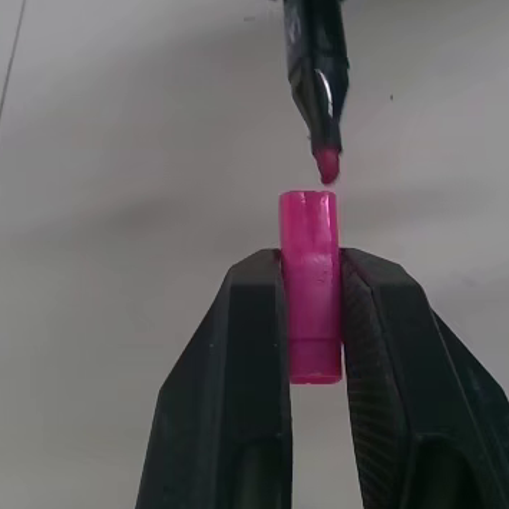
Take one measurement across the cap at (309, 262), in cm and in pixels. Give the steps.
Real span: about 3.3 cm
Edges: (307, 190), (314, 384)
Apparent span = sqrt((314 - 307)^2 + (384 - 190)^2) = 194 px
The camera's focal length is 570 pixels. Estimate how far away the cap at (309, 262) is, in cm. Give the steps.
Distance = focal length * real span / apparent span = 570 * 3.3 / 194 = 9.7 cm
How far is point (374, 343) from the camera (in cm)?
7.0
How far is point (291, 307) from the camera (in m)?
0.093
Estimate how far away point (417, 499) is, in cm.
6.1
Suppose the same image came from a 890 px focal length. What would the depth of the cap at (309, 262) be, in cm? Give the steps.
Distance = focal length * real span / apparent span = 890 * 3.3 / 194 = 15.1 cm
